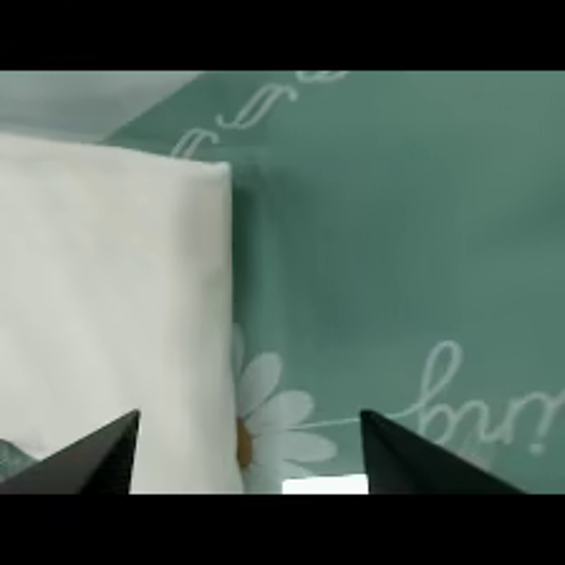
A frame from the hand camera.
Distance from camera to the spot at x=195, y=139: does it exceed 10 cm? True or false?
Answer: true
Estimate depth: the spot at x=334, y=283.
Answer: around 20.7 cm
Along the viewing direction, how far away is the spot at x=460, y=137?
Answer: around 16.4 cm
Quick check: how far is the spot at x=520, y=210 from the spot at x=407, y=228?
Answer: around 3.3 cm
Find out if the spot at x=422, y=344 is farther than 10 cm from the camera
True or false?
Answer: true
Tell me the distance from the camera to the spot at x=407, y=228.
Answer: around 18.3 cm
